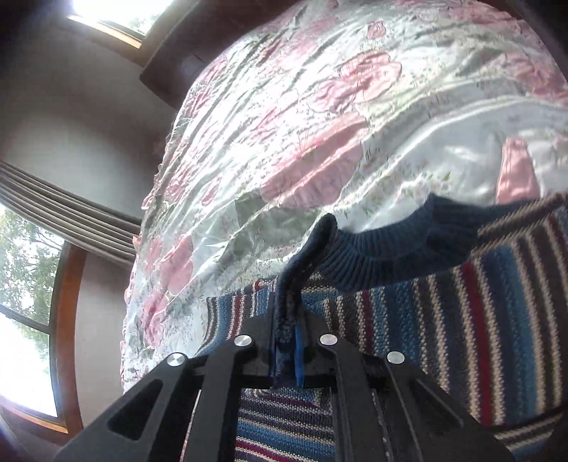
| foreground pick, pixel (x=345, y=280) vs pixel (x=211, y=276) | pixel (x=345, y=280) |
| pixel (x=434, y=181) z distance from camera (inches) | 8 |
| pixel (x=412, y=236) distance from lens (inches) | 8 |
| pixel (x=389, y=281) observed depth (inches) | 8 |
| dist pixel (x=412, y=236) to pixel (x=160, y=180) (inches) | 41 |
